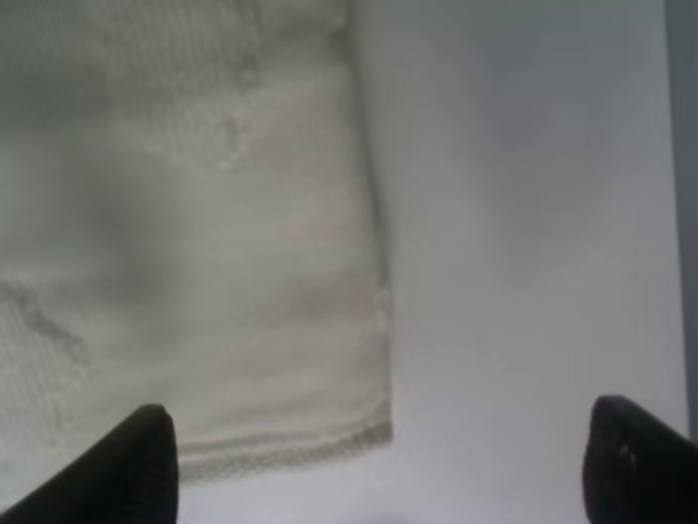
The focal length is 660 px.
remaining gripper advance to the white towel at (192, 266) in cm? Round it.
4
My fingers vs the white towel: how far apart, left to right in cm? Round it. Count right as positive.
-4
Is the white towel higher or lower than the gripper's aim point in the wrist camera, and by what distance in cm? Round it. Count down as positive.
-2
